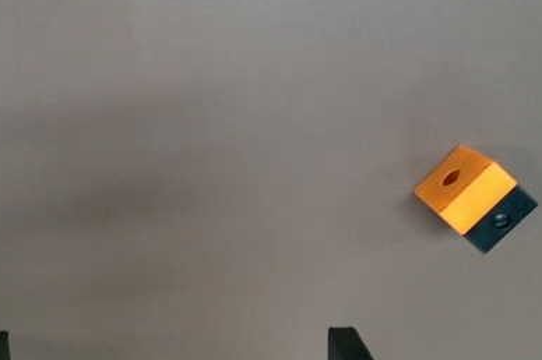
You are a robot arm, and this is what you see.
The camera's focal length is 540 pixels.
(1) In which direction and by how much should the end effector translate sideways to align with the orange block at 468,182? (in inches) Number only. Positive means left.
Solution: -10.5
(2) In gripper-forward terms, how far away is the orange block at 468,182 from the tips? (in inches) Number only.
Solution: 13.9
